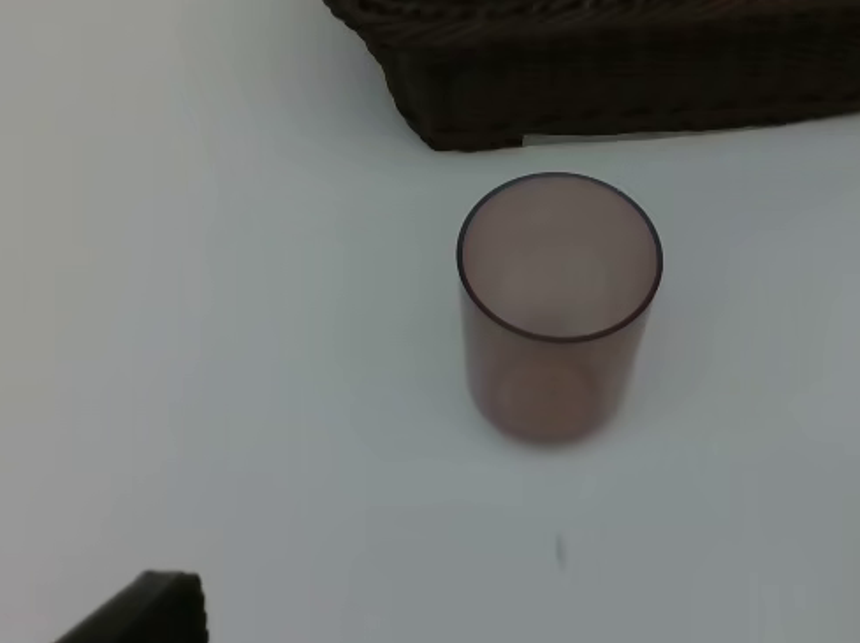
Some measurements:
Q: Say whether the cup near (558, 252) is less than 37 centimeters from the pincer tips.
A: yes
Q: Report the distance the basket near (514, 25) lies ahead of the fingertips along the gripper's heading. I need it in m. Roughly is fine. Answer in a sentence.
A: Ignoring sideways offset, the basket near (514, 25) is ahead of the fingertips along the approach axis by 0.32 meters.
